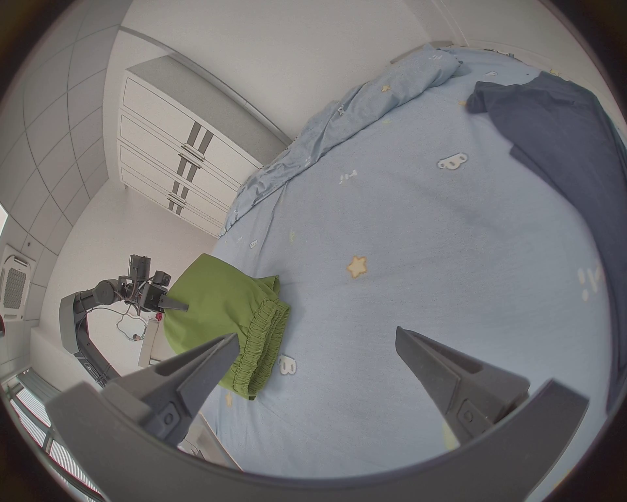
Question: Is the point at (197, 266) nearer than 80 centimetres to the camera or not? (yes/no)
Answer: yes

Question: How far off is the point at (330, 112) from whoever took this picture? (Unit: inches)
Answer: 21.6 inches

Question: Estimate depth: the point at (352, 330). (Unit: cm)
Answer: 20.7 centimetres

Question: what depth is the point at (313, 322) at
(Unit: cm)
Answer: 25.7 centimetres

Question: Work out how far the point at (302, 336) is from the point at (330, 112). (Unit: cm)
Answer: 75.2 centimetres

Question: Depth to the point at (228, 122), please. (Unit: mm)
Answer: 1053 millimetres

